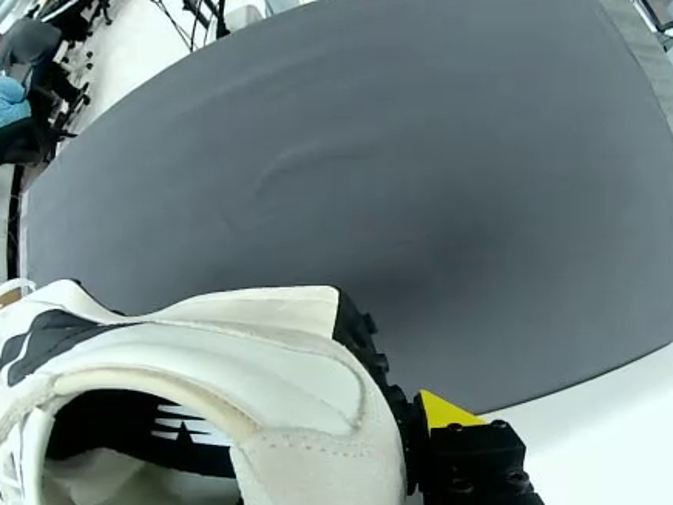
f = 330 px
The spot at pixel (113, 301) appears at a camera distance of 0.491m.
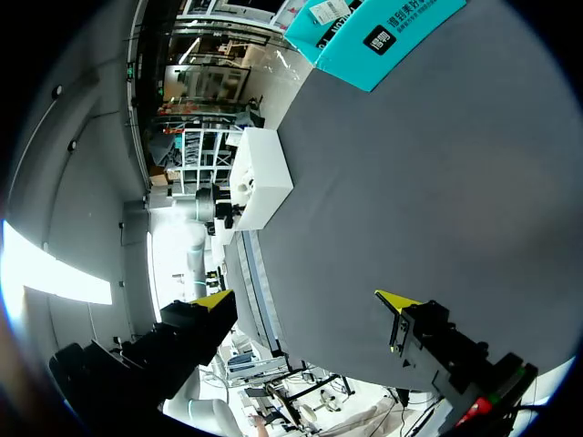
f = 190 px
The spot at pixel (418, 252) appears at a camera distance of 0.300m.
